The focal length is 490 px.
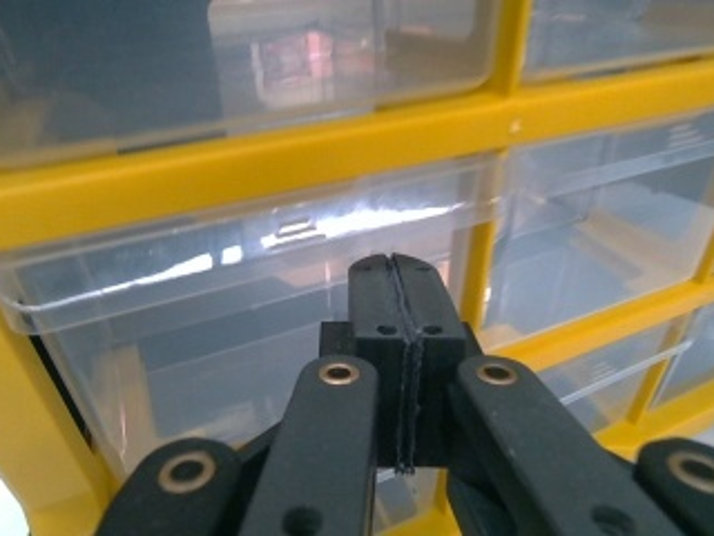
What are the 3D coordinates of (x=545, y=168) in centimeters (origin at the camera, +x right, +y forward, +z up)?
(5.0, 13.2, 2.7)

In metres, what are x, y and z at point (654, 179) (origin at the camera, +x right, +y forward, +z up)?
(0.103, 0.170, 0.031)

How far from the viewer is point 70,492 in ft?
0.387

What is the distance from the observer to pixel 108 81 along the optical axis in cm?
8.7

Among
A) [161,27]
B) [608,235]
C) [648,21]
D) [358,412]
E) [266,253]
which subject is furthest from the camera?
[608,235]

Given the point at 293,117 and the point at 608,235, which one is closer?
the point at 293,117

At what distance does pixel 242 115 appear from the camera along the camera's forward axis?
0.327ft

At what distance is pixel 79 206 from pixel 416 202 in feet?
0.247

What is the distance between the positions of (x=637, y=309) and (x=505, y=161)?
116 millimetres

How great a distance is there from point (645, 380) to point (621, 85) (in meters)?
0.177

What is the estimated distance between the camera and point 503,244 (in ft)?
0.494

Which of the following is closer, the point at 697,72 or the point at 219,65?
the point at 219,65

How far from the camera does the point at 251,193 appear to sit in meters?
0.100

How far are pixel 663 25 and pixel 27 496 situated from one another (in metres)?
0.206

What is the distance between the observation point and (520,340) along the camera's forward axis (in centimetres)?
18.5

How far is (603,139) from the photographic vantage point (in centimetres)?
13.6

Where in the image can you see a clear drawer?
(235, 302)

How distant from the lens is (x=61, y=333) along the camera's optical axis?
0.102m
